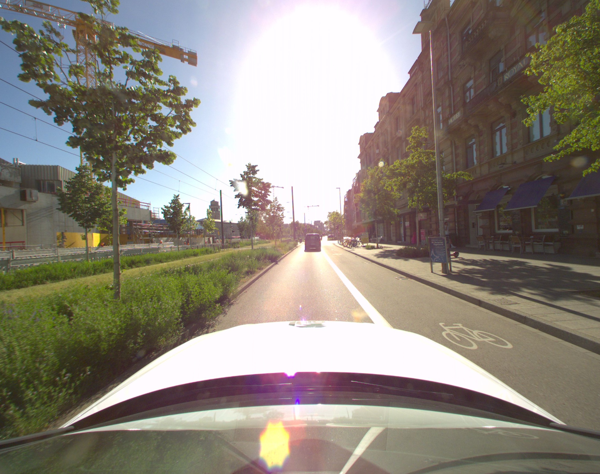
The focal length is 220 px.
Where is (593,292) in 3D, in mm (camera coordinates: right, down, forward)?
(5962, 1166, 4627)

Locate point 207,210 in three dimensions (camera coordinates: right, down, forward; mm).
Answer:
(-21862, -5690, 50766)

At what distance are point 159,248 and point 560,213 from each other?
28210 mm

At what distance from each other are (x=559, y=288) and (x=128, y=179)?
9.23m

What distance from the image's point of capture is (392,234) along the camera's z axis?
30.8 metres

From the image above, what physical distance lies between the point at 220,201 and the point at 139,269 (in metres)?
26.3

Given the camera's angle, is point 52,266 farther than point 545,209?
No

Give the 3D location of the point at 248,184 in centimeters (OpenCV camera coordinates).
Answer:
(-323, -292, 1295)

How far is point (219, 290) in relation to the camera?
4.34 meters

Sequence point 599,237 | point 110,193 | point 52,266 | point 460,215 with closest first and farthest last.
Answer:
point 110,193, point 599,237, point 52,266, point 460,215

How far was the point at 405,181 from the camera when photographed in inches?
509

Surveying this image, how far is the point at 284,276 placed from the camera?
8.50 m

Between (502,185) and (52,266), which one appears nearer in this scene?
(52,266)

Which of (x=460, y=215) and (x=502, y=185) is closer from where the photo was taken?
(x=502, y=185)

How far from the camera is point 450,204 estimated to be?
1659 centimetres

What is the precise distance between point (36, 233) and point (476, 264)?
126ft

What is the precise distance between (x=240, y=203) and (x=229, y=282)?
8.72 m

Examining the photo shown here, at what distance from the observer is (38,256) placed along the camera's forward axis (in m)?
11.8

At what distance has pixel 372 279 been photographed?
7.94 meters

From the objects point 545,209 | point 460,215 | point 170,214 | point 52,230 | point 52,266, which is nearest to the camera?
point 52,266

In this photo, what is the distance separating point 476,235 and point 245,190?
16.4m

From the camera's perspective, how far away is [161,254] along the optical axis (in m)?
18.7

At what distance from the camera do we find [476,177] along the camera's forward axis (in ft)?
47.8
